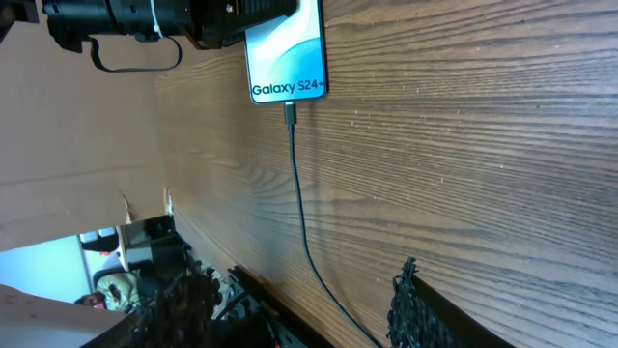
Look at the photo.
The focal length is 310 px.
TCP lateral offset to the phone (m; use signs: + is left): 0.024
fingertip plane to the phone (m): 0.273
